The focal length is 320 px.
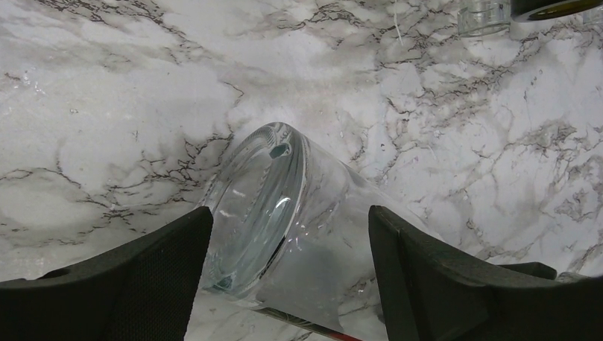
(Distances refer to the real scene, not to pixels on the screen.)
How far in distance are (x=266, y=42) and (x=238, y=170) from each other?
0.282 feet

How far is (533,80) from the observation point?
1.105 feet

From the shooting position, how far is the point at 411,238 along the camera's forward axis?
10.1 centimetres

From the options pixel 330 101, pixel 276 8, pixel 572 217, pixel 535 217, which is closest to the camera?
pixel 276 8

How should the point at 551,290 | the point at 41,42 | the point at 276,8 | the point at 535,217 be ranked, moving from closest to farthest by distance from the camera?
the point at 551,290
the point at 41,42
the point at 276,8
the point at 535,217

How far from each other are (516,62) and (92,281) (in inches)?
15.33

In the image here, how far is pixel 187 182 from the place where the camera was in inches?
7.87

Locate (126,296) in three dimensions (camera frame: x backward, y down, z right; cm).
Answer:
(-7.5, 2.9, -4.1)

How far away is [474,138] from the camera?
0.306 metres

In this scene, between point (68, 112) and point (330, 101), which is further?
point (330, 101)

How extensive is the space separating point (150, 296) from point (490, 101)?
33.3 cm

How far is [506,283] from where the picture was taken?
0.060m

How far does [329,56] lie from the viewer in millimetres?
233

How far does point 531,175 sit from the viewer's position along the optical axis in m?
0.350

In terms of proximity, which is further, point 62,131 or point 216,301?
point 216,301

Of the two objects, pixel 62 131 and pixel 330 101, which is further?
pixel 330 101

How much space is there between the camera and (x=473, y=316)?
2.36 inches

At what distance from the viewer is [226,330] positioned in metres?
0.219

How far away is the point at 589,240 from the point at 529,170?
0.174 metres

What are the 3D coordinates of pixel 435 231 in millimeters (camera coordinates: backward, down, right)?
(-295, 56, 124)

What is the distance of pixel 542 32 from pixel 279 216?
351mm

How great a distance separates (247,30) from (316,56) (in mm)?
51

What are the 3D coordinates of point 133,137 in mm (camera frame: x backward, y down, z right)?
(-185, -19, -96)
